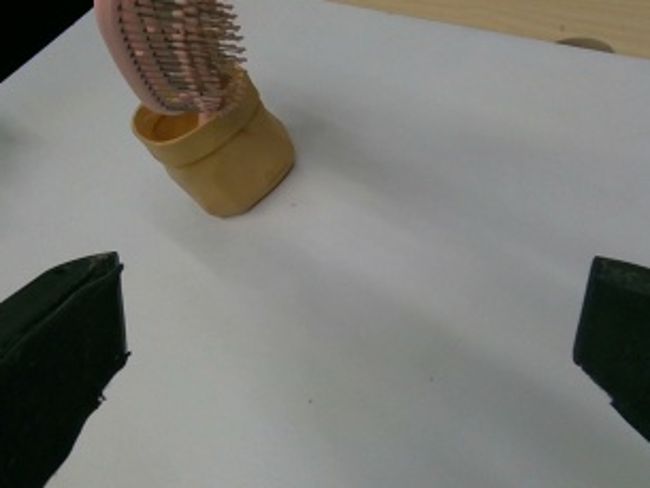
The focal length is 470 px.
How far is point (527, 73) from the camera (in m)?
0.308
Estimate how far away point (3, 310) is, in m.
0.068
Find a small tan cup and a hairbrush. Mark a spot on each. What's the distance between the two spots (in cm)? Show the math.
Small tan cup: pixel (224, 158), depth ≈ 27.7 cm
Hairbrush: pixel (165, 18), depth ≈ 21.3 cm
Offset across the image ≈ 5.7 cm
Depth offset = 27.7 - 21.3 = 6.4 cm
Total distance = √(offset across the image² + depth offset²) = √(5.7² + 6.4²) = 8.6 cm
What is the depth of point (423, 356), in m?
0.229
